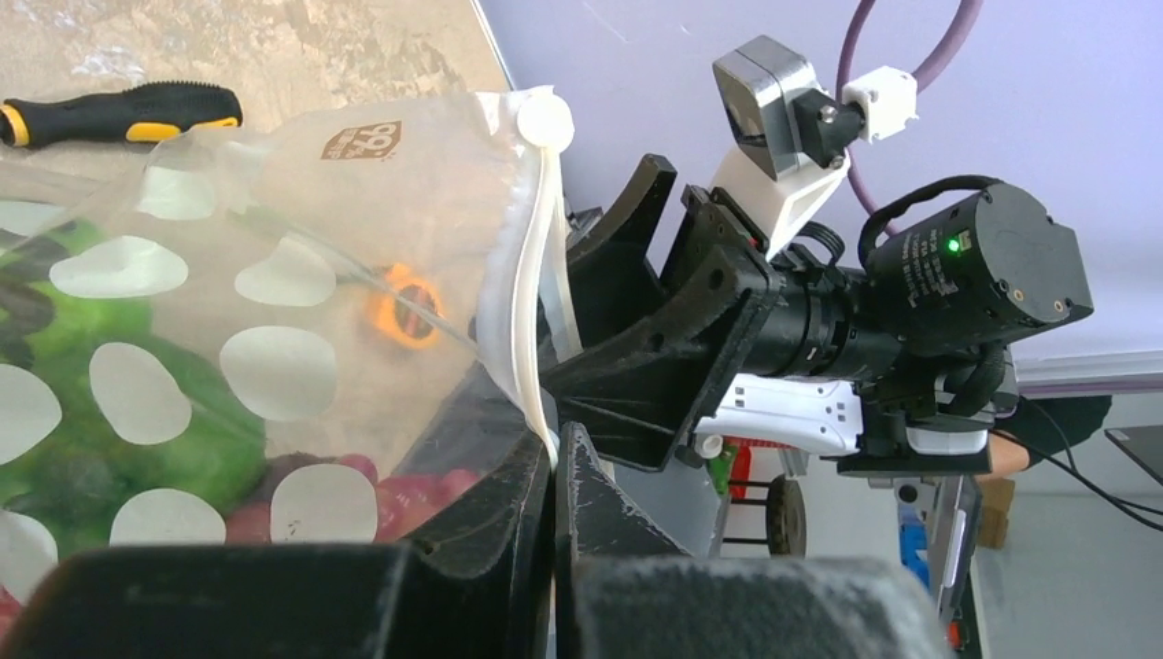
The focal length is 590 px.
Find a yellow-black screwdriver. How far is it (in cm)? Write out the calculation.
Position in the image: (155, 110)
Endpoints: (119, 92), (122, 140)
Span in pixels = sqrt((122 - 119)^2 + (140 - 92)^2) = 48 px
Real span: about 2.2 cm
Depth = focal length * real span / span in pixels = 590 * 2.2 / 48 = 27.0 cm
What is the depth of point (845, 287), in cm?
26.0
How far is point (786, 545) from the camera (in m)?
1.931
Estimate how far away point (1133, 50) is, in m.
0.471
